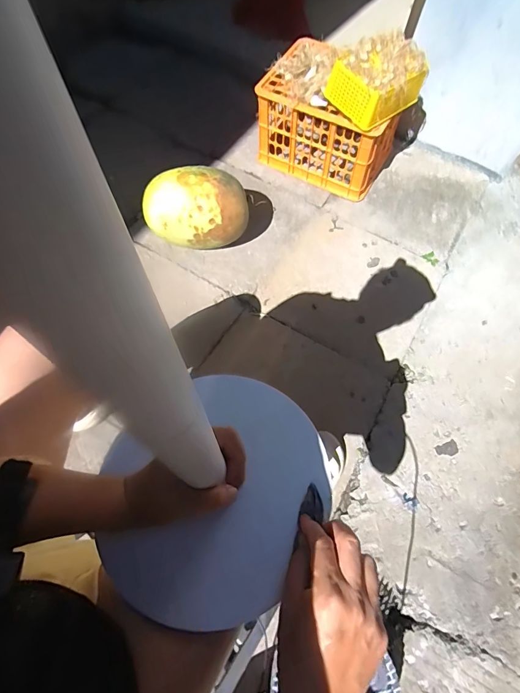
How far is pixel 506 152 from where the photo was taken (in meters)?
1.30

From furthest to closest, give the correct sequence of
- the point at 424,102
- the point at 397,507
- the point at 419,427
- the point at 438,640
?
the point at 424,102, the point at 419,427, the point at 397,507, the point at 438,640

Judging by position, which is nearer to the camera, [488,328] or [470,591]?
[470,591]

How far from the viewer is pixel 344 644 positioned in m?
0.28

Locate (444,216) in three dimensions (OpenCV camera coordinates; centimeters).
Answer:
(70.3, -49.3, 132.9)

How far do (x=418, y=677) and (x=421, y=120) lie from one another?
1.71 metres

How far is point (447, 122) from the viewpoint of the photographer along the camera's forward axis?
4.400 feet

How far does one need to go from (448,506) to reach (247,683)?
0.57m

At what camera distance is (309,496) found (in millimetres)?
389

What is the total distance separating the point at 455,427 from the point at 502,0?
4.128 feet

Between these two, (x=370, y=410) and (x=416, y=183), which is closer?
(x=370, y=410)

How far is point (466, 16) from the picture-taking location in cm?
107.8

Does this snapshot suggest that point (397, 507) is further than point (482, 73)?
No

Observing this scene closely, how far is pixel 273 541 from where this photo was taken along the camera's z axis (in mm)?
368

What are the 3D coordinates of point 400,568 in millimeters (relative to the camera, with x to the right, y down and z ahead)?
(318, 494, 817)

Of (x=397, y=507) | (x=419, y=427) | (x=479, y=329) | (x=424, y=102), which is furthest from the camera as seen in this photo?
(x=424, y=102)

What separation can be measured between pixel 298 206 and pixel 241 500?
3.878 ft

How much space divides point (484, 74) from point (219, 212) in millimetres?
1036

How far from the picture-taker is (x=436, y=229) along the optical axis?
130.3 cm

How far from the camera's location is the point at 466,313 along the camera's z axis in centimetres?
116.5

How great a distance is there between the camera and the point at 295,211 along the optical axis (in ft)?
4.36

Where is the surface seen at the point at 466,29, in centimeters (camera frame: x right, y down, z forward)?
(66.6, -102.1, 110.5)

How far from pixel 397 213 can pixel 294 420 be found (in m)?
1.19
